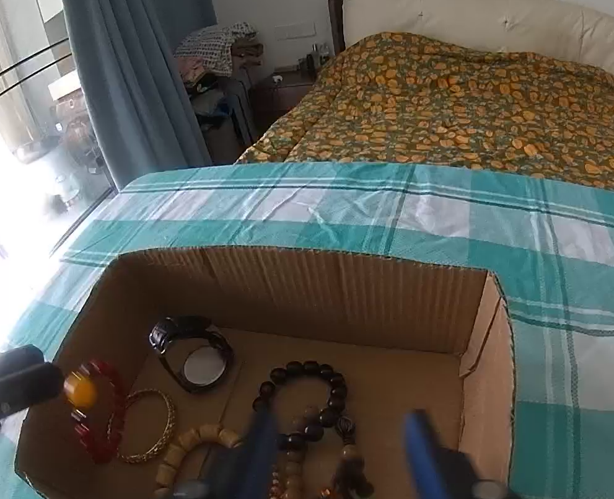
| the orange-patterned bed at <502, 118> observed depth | 1.28 meters |
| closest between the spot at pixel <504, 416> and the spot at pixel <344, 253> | the spot at pixel <504, 416> |
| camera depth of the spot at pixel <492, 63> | 1.53 meters |
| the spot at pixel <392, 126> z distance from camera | 1.32 meters |
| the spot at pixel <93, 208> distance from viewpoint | 1.78 meters |
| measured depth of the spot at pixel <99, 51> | 1.31 meters |
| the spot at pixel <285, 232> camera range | 0.42 meters |
